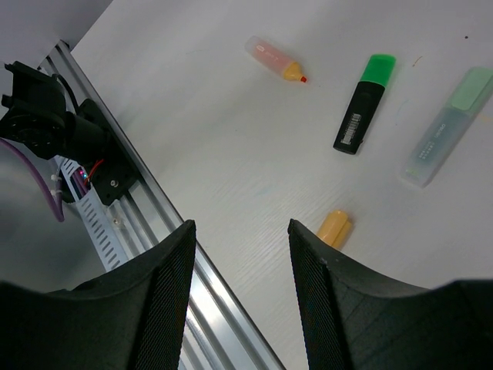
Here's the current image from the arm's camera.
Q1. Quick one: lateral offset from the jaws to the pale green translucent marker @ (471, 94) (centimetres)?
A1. right: 19.9 cm

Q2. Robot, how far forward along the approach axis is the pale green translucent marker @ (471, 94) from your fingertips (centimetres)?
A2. 14.5 cm

